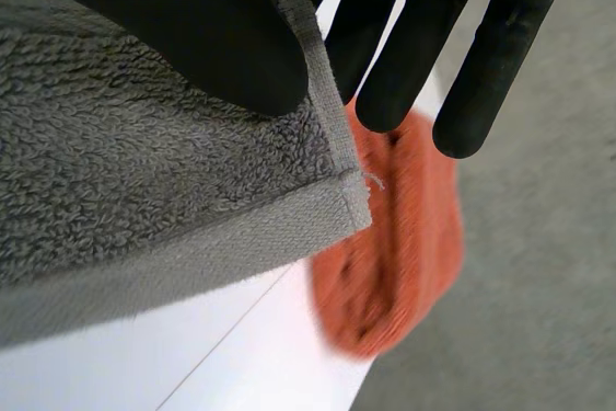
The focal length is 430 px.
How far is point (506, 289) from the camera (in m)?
0.712
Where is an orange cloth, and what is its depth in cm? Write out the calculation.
Position in the image: (378, 282)
Opposite edges: (364, 357), (421, 117)
Size in the image = √((421 - 364)² + (357 - 117)²) = 247 px
Physical size ≈ 16.5 cm
Distance from the camera = focal length · physical size / size in the image = 430 · 16.5 / 247 = 28.7 cm
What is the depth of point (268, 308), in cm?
25.3
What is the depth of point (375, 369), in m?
0.913
